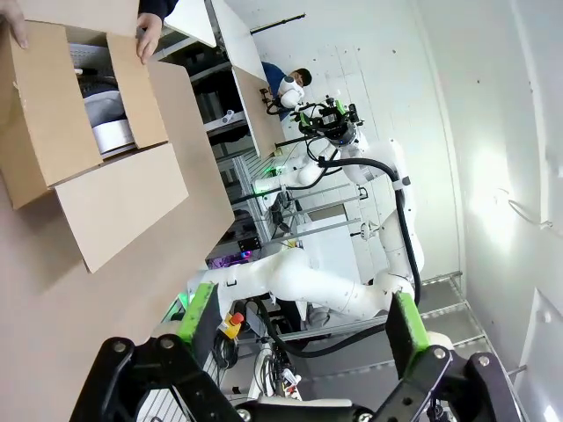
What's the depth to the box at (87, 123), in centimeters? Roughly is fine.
40 cm from the camera.
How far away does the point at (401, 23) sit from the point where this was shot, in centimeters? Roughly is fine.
Roughly 282 cm from the viewpoint.
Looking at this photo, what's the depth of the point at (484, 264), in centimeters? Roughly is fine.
Roughly 285 cm.
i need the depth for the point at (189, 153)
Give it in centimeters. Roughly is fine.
94 cm, roughly.
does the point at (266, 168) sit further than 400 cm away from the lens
No
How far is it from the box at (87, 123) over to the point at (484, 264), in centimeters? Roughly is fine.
About 349 cm, straight-line.
